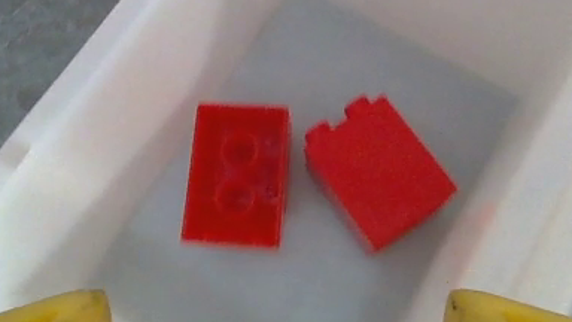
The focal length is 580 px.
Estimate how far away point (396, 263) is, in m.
0.201
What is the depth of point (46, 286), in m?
0.180
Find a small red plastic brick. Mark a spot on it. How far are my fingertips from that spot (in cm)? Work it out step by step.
Where the fingertips would meet: pixel (278, 318), depth ≈ 9.3 cm
Small red plastic brick: pixel (370, 163), depth ≈ 18.2 cm
Forward = object depth − fingertip depth = 18.2 − 9.3 = 8.9 cm
Right of the fingertips ≈ 2.9 cm
Down from the fingertips ≈ -1.5 cm
Total distance = √(forward² + right² + down²) = √(8.9² + 2.9² + (-1.5)²) = 9.5 cm
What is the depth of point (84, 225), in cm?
18.4
